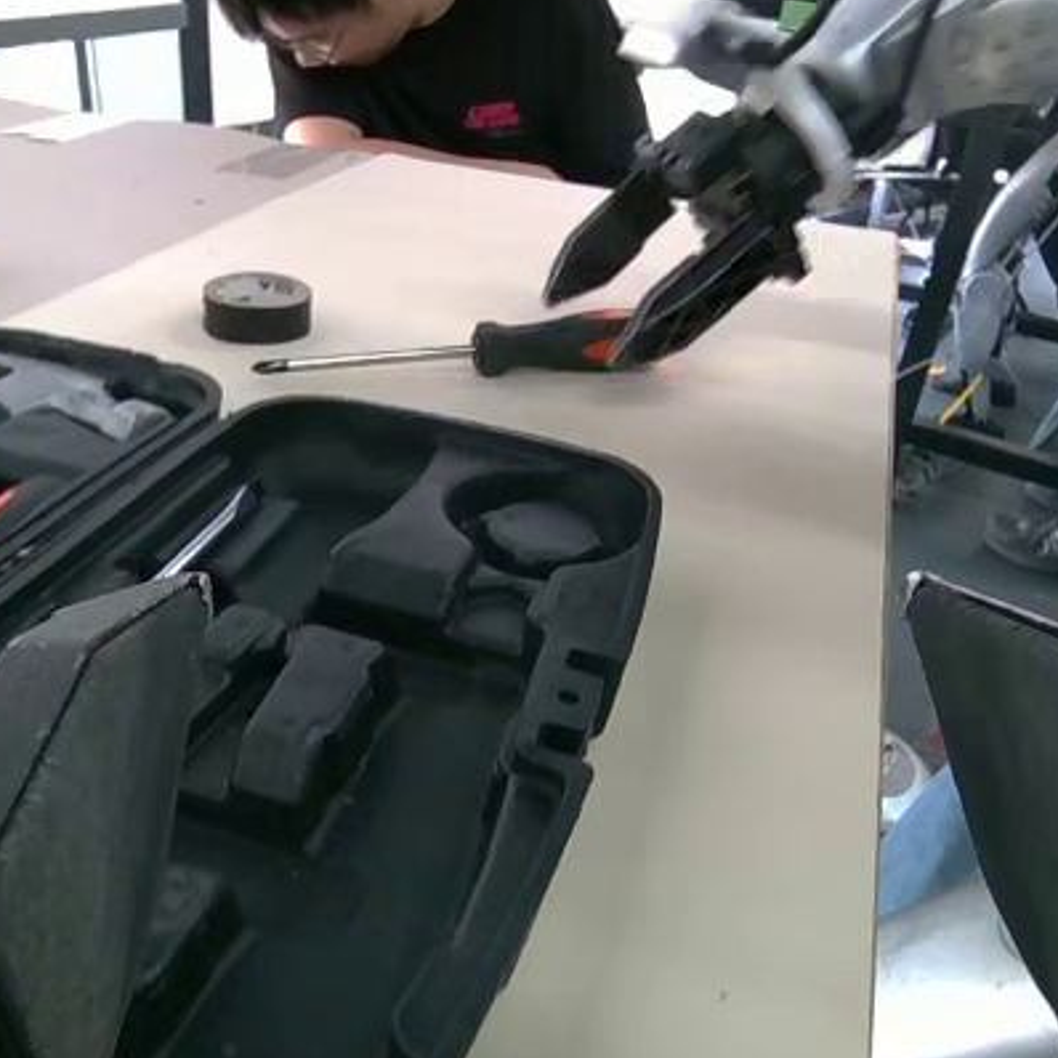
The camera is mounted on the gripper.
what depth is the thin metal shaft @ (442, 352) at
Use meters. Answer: About 0.46 meters.
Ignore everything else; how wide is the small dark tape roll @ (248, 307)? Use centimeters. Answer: About 5 centimeters.
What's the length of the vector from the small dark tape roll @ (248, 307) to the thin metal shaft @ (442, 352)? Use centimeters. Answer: About 9 centimeters.
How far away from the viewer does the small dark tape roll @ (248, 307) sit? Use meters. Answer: About 0.46 meters.
